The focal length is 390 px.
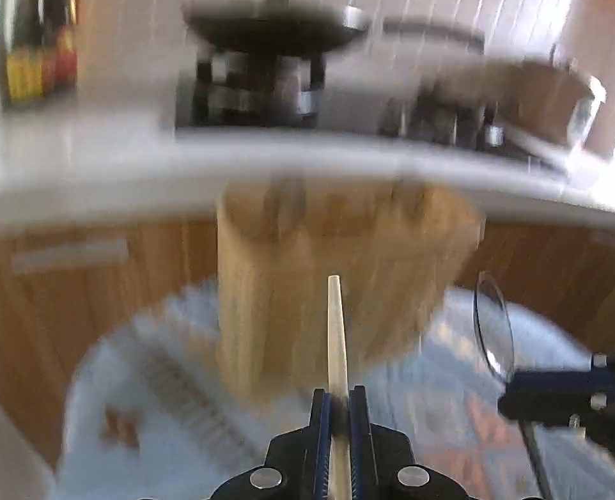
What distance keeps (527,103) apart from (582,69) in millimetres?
449

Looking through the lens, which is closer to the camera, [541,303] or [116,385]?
[116,385]

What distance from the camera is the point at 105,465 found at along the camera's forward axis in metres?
0.22

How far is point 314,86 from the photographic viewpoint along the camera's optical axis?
2.193 feet

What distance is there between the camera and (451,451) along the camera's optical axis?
269mm

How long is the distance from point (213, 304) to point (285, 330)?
147mm

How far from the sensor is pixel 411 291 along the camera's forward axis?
27.6cm

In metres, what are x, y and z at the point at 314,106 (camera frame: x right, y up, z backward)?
(0.009, 0.235, -0.613)

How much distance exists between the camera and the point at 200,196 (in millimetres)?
380

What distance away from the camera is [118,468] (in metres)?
0.22

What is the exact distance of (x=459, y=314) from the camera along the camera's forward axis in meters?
0.40

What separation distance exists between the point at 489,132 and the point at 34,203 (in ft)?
2.60

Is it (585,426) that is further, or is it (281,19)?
(281,19)

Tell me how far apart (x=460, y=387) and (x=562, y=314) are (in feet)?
2.36

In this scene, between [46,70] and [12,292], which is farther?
[46,70]

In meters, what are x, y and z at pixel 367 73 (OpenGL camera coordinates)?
(0.147, 0.466, -0.946)

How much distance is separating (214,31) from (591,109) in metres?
0.99

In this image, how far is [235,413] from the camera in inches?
10.78

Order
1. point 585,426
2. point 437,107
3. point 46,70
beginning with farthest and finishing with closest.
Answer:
point 437,107
point 46,70
point 585,426

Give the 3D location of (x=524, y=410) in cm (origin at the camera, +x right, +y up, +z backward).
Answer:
(10.4, -7.5, -15.5)

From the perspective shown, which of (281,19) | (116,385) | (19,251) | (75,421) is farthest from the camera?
(281,19)

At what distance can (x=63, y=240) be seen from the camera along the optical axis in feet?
1.19

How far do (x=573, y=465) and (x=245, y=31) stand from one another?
0.65 m
